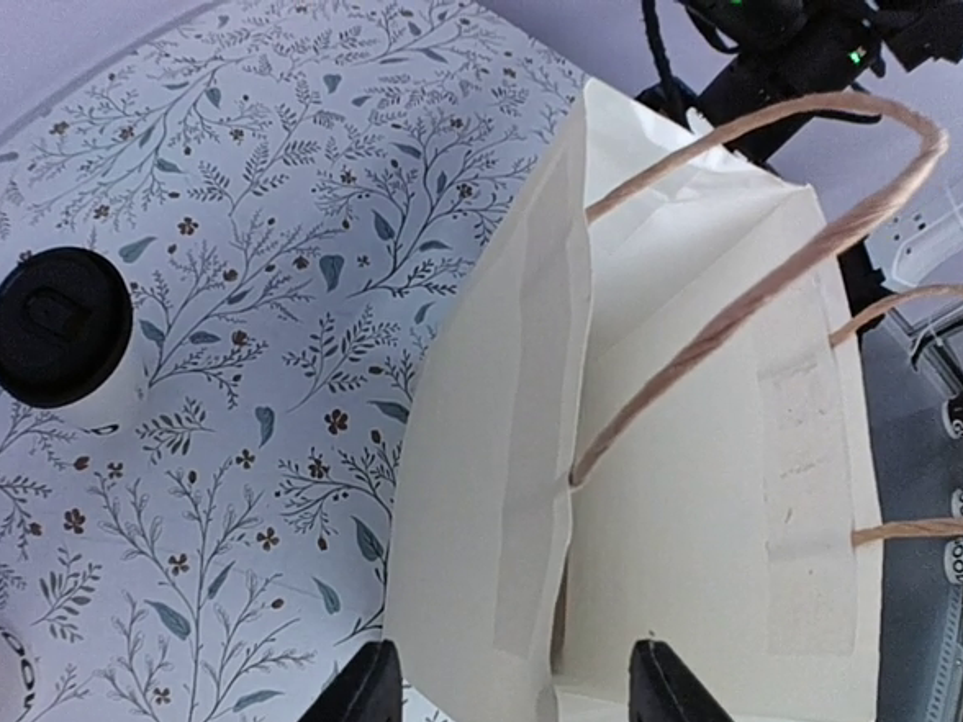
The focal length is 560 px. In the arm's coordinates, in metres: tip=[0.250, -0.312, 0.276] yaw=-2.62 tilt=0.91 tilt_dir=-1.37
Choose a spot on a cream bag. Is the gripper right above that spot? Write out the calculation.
Cream bag: at (700, 541)
Where the gripper would land: (357, 619)
Gap right in the picture ~ 0.124 m
Gap up in the picture ~ 0.037 m
Picture right, in the arm's axes = (cos(yaw), sin(yaw)) = (cos(-2.62), sin(-2.62)) = (-0.867, -0.498)
Picture up, in the arm's axes = (-sin(yaw), cos(yaw)) = (0.498, -0.867)
Move = gap right * picture right + gap up * picture up = 0.124 * (-0.867, -0.498) + 0.037 * (0.498, -0.867) = (-0.089, -0.094) m
Target = tip + move = (0.250, -0.312) + (-0.089, -0.094) = (0.161, -0.406) m
Length of the move = sqrt((-0.089)**2 + (-0.094)**2) = 0.129 m
Lined up (within 0.02 m)? 0.129 >= 0.02, so no
